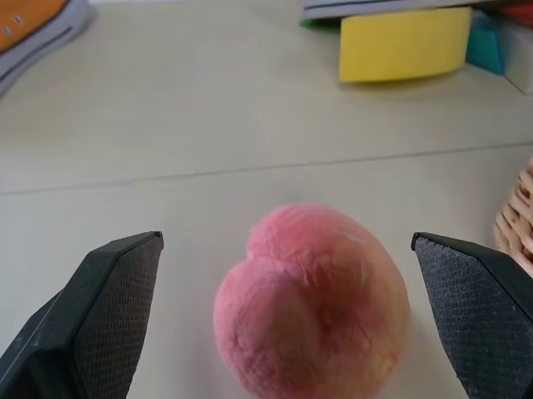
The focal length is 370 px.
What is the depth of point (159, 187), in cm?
24.4
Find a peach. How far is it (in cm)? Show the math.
Position in the image: (309, 307)
Endpoints: (234, 267), (397, 362)
Size in pixels = sqrt((397 - 234)^2 + (362 - 267)^2) = 189 px
Physical size: about 6.0 cm
Distance = focal length * physical size / size in pixels = 370 * 6.0 / 189 = 11.7 cm
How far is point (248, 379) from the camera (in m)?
0.111
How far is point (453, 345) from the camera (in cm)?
8.2
